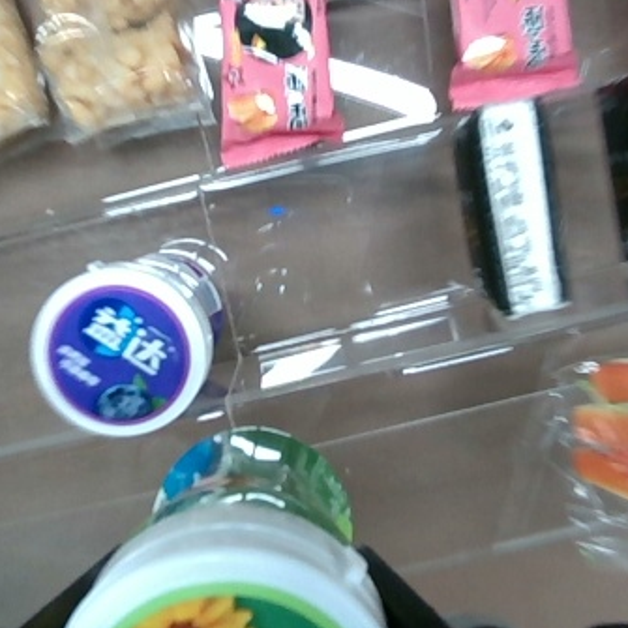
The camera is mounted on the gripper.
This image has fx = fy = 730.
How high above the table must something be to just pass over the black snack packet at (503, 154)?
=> Its top is 0.143 m up.
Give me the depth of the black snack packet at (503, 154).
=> That's 0.245 m.
